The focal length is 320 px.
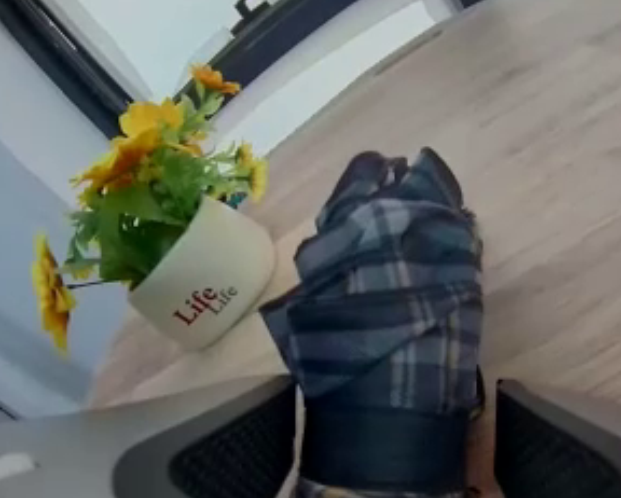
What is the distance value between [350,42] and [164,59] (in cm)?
49.0

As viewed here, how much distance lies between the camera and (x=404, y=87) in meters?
0.347

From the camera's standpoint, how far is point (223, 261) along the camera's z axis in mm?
256

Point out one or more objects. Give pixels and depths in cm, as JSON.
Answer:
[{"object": "umbrella", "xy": [384, 292], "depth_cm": 9.4}]

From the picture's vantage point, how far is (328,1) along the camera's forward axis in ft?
2.024

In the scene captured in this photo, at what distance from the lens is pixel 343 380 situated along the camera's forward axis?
96mm

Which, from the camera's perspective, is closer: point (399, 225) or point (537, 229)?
point (399, 225)

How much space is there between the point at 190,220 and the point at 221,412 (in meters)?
0.190

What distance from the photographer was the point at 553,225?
0.122 meters

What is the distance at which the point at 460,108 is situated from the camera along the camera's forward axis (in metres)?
0.236

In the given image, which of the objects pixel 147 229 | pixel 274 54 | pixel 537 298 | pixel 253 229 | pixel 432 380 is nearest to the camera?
pixel 432 380

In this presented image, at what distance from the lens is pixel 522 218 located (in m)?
0.137

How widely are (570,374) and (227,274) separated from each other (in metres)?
0.230

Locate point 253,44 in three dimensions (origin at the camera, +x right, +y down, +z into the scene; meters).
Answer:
(-0.153, -0.472, 0.693)

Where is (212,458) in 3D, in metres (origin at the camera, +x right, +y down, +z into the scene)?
(-0.026, 0.051, 0.075)

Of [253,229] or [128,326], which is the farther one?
[128,326]

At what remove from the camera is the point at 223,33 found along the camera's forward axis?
735 millimetres

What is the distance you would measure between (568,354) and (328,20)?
795mm
